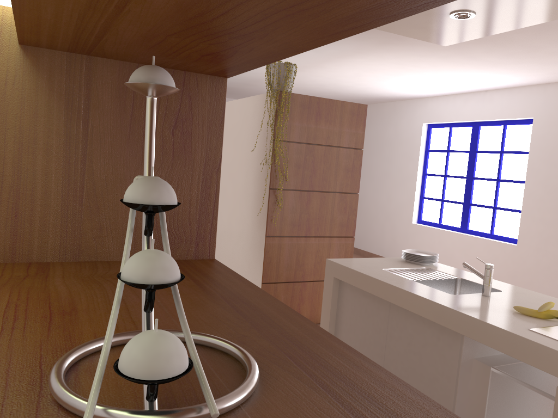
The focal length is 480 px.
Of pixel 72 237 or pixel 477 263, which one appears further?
pixel 477 263

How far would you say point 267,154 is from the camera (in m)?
4.05

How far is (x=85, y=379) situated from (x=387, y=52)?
4506 millimetres

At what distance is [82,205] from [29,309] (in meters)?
0.21

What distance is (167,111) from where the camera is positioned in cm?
66

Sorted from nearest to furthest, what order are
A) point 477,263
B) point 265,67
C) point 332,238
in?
point 332,238 < point 265,67 < point 477,263

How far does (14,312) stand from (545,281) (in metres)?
5.67

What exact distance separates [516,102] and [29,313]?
6.02 metres

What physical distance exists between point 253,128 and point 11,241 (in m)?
3.81

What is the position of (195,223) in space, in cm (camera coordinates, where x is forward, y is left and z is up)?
(70, 12, -2)

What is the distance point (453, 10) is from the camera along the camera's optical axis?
275cm

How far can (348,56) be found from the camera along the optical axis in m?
4.67

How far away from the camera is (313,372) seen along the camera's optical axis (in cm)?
35

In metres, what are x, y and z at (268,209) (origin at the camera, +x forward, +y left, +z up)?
(4.01, 0.08, -0.01)

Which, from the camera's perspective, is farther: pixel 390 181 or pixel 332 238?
pixel 390 181

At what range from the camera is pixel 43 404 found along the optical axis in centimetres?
28

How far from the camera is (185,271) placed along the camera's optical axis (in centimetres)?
63

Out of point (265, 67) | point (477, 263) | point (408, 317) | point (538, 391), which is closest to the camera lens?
point (538, 391)

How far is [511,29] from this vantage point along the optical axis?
2.99 meters

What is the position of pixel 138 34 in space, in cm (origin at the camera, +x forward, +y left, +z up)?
(48, 14, 17)

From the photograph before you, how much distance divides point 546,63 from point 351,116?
5.98 feet

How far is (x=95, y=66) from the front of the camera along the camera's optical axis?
0.61 meters

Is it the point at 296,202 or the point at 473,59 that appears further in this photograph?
the point at 473,59
